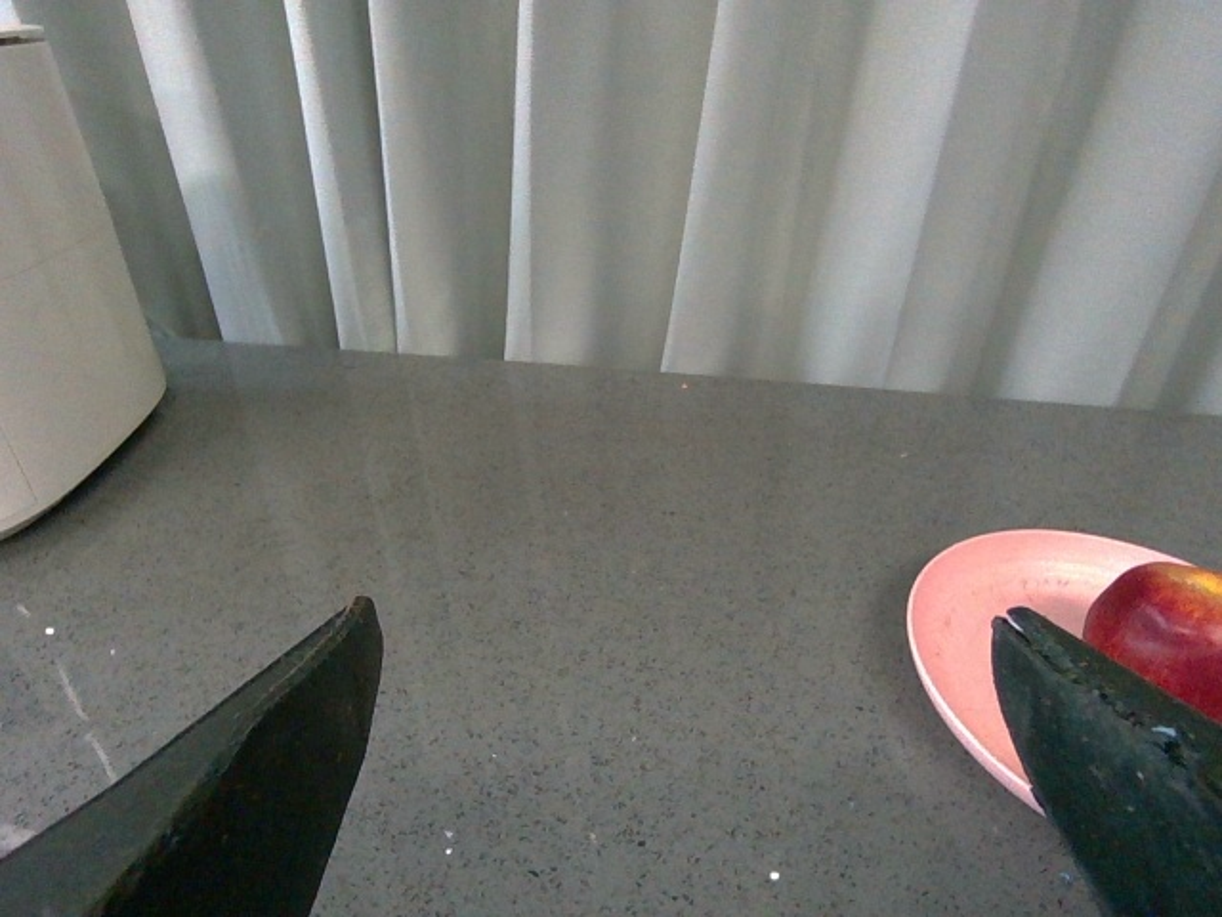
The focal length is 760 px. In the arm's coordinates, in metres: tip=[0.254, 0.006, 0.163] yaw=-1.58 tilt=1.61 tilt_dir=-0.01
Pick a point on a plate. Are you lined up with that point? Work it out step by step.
Plate: pixel (974, 633)
Going straight down, the gripper lands: below the picture
Gap right in the picture ≈ 0.207 m
Gap up in the picture ≈ 0.258 m
Picture right, in the arm's axes = (cos(yaw), sin(yaw)) = (cos(-1.58), sin(-1.58)) = (-0.009, -1.000)
Picture up, in the arm's axes = (-sin(yaw), cos(yaw)) = (1.000, -0.009)
Move = gap right · picture right + gap up · picture up = 0.207 · (-0.009, -1.000) + 0.258 · (1.000, -0.009) = (0.256, -0.209) m
New position = tip + move = (0.254, 0.006) + (0.256, -0.209) = (0.510, -0.203) m
Length of the move = √(0.256² + (-0.209)²) = 0.330 m
Lined up (within 0.02 m)? 0.330 ≥ 0.02, so no
